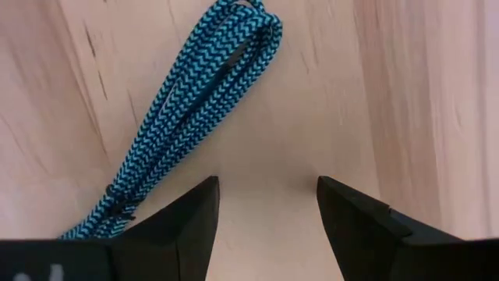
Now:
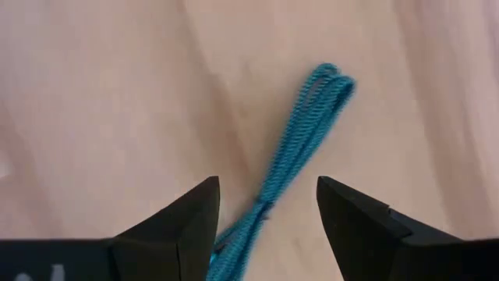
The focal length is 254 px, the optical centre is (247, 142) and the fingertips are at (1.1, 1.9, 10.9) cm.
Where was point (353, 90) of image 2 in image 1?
[275, 37]
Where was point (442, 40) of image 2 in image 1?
out of view
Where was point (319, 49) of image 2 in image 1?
out of view
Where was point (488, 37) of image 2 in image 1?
out of view
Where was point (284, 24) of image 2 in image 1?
out of view
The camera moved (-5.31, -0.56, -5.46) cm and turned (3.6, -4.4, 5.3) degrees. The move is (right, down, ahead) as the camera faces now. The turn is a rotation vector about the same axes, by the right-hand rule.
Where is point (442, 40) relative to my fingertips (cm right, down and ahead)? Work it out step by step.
Same point in image 1: out of view, so can't triangulate
Depth ~ 15.1 cm
Right of the camera ~ 11.8 cm
Down from the camera ~ -6.1 cm
Offset = (right, down, depth) - fingertips = (11.8, -6.1, 15.1) - (1.1, 1.9, 10.9) = (10.7, -8.0, 4.2) cm
If I closed now, would that point be between the fingertips? no
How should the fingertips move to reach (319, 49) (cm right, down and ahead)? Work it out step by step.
Same point in image 1: out of view, so can't triangulate
Depth ~ 15.0 cm
Right of the camera = (x - centre x) * depth / focal length = (319 - 247) * 15.0 / 254 = 4.3 cm
Down from the camera = (y - centre y) * depth / focal length = (49 - 142) * 15.0 / 254 = -5.5 cm
Offset = (right, down, depth) - fingertips = (4.3, -5.5, 15.0) - (1.1, 1.9, 10.9) = (3.2, -7.4, 4.1) cm
If I closed now, would that point be between the fingertips? no
